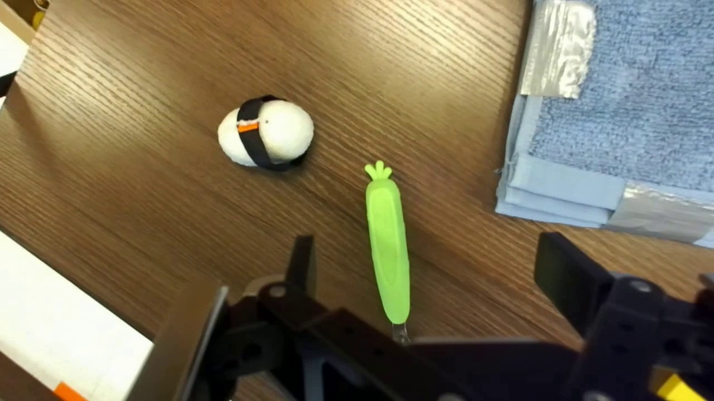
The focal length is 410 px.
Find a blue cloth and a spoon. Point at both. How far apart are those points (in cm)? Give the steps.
Blue cloth: pixel (625, 112), depth ≈ 20.7 cm
Spoon: pixel (389, 241), depth ≈ 23.9 cm
Gap in the image plane ≈ 13.6 cm
Depth gap = 23.9 − 20.7 = 3.2 cm
Distance = √(gap in the image plane² + depth gap²) = √(13.6² + 3.2²) = 14.0 cm
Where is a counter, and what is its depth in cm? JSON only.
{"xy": [135, 224], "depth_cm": 28.6}
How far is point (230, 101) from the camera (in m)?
0.27
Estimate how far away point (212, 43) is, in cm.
26.3
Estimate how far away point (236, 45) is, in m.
0.26
